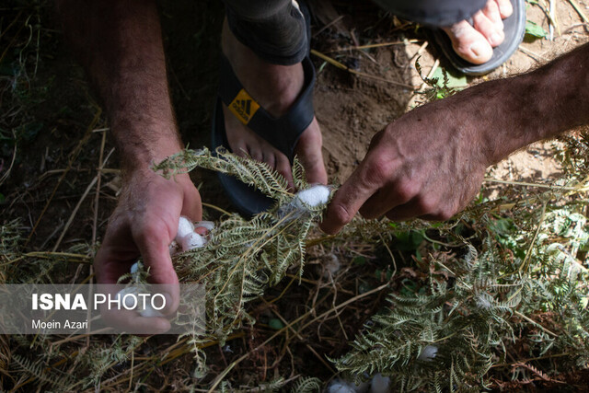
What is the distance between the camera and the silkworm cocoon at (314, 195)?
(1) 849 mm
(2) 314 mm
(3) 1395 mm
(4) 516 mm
4
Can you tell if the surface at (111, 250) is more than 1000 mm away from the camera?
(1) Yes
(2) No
2
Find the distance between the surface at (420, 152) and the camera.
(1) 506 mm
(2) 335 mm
1
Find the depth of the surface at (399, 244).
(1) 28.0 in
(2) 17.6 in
1
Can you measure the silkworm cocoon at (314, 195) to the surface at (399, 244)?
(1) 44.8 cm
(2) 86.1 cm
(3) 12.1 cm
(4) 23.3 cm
4
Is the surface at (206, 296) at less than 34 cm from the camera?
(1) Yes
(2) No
2
